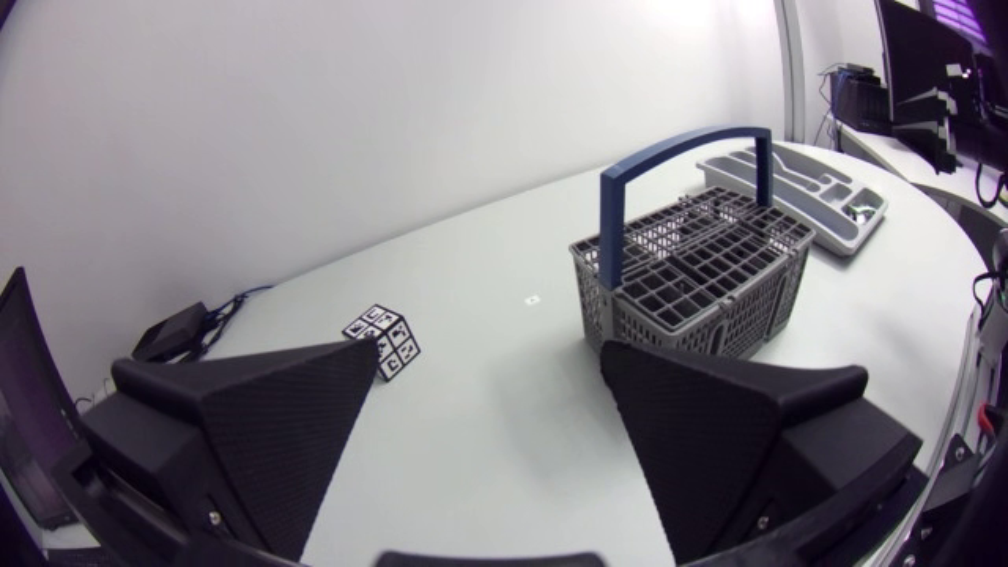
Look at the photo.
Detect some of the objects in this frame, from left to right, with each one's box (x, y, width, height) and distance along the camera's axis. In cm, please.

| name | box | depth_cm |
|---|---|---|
| black and white cube | [343, 304, 78, 77] | 40.2 |
| gray dishwasher cutlery basket | [570, 128, 244, 230] | 24.1 |

